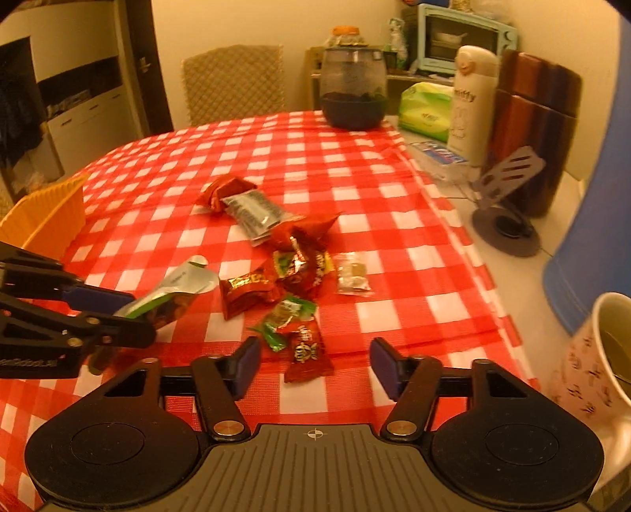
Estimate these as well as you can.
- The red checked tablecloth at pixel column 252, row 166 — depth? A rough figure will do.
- 40 cm
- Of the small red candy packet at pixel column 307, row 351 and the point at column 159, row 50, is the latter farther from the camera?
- Yes
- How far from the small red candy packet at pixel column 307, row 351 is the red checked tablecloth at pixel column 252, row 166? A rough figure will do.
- 31 cm
